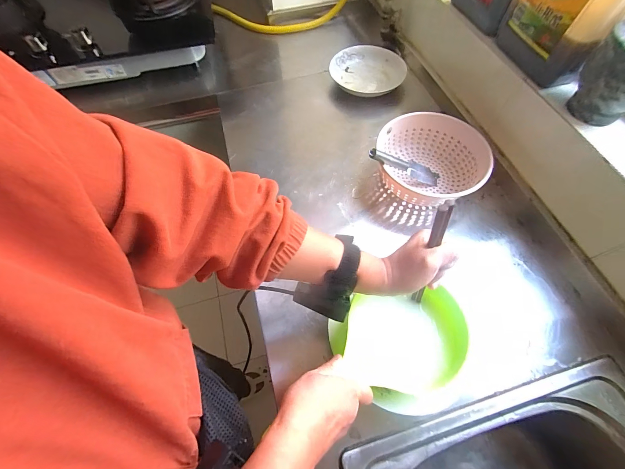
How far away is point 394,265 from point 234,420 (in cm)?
25.7

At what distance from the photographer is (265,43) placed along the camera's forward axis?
33.14 inches

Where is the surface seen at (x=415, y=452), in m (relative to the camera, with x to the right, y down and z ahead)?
(0.140, 0.297, 0.380)

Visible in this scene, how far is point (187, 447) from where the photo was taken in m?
0.250

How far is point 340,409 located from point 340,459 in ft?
0.548

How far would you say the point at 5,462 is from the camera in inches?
5.40

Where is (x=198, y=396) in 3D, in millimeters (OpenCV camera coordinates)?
(-116, 164, 282)

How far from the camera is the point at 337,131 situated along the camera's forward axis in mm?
660

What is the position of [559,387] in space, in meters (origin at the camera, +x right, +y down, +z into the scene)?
(0.356, 0.220, 0.401)

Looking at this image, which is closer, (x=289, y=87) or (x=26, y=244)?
(x=26, y=244)

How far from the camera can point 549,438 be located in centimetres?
49.6

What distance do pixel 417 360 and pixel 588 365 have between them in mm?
273

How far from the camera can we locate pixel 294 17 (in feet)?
2.914

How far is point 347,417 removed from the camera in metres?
0.275

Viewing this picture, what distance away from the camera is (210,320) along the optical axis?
3.978 ft

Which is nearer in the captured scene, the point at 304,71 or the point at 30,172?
the point at 30,172

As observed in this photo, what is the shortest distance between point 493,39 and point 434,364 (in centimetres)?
61.7

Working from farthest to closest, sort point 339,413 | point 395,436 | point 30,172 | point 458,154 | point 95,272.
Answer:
point 458,154
point 395,436
point 339,413
point 95,272
point 30,172

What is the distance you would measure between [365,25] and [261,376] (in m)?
1.264

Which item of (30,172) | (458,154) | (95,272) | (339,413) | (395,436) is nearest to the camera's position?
(30,172)

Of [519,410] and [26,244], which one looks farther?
[519,410]

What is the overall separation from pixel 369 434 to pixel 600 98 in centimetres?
57.2

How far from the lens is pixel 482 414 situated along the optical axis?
38.8 centimetres
